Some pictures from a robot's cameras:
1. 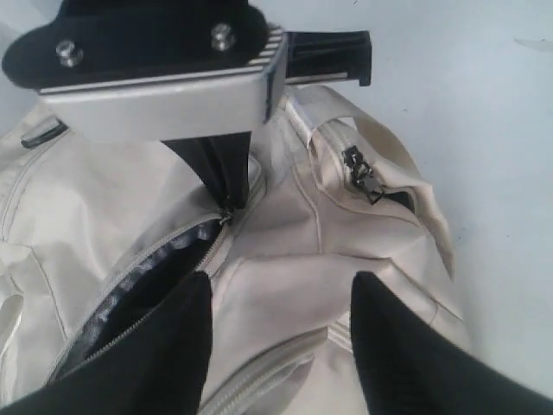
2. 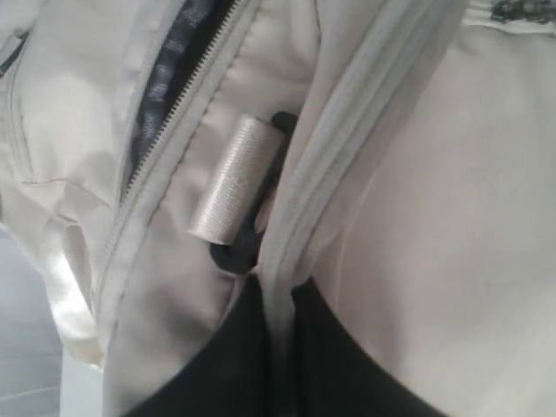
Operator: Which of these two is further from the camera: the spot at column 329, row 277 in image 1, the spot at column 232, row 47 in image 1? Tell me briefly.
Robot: The spot at column 329, row 277 in image 1 is the farther one.
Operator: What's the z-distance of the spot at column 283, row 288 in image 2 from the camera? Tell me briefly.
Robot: Roughly 0.104 metres.
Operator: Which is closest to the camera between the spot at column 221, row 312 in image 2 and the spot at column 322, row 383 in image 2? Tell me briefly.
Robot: The spot at column 322, row 383 in image 2 is closer.
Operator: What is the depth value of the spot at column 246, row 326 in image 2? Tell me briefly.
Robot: I'd say 0.089 metres.
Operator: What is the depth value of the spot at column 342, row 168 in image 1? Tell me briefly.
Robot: That's 0.217 metres.
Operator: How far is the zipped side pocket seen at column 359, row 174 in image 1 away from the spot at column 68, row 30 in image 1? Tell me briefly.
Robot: Close to 0.148 metres.
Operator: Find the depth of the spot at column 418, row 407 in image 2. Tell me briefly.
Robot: The depth is 0.065 metres.
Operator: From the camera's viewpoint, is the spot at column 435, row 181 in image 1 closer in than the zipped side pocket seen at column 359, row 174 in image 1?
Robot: No
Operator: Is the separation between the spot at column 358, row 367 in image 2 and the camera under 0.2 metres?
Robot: Yes
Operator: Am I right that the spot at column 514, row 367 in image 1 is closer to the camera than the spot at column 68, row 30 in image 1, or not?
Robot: No
